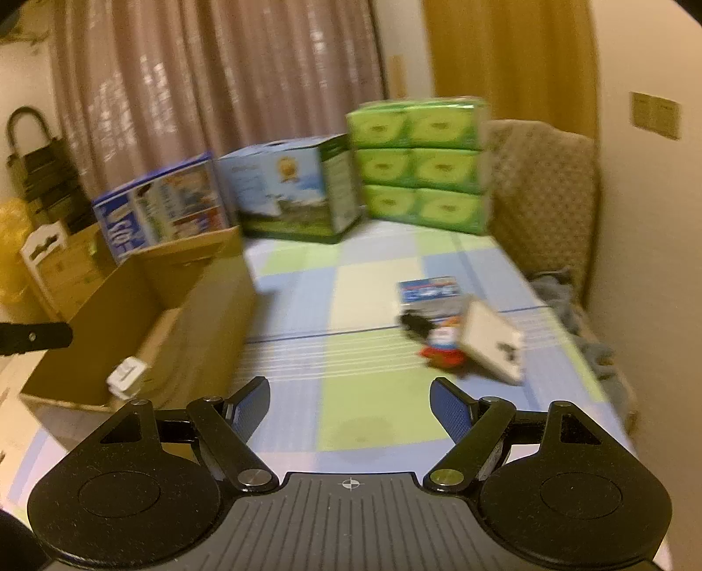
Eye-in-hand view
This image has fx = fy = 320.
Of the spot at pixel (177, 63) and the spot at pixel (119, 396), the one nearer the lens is the spot at pixel (119, 396).
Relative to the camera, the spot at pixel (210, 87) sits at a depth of 117.8 cm.
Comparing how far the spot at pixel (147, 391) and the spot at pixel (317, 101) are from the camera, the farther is the spot at pixel (317, 101).
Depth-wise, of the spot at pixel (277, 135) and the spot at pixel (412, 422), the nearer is the spot at pixel (412, 422).
